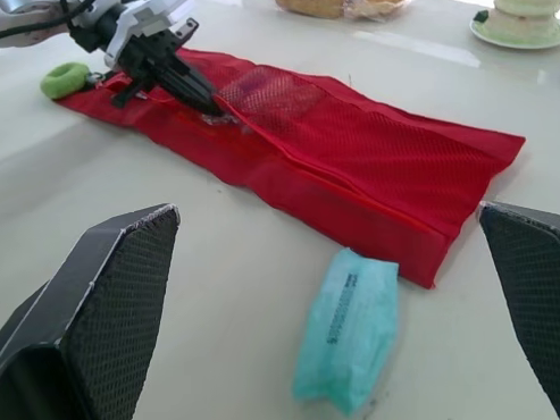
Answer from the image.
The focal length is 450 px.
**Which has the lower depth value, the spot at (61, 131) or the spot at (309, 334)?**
the spot at (309, 334)

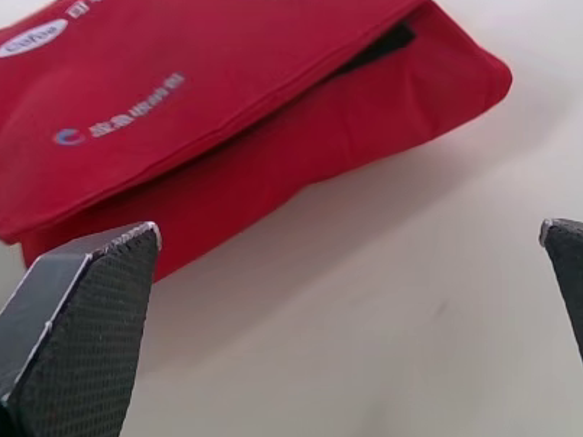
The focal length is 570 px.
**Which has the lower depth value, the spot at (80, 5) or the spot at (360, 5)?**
the spot at (360, 5)

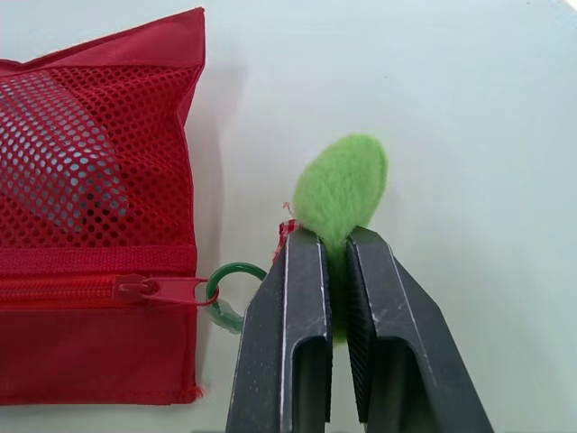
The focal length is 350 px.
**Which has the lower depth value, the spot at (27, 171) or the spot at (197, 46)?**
the spot at (27, 171)

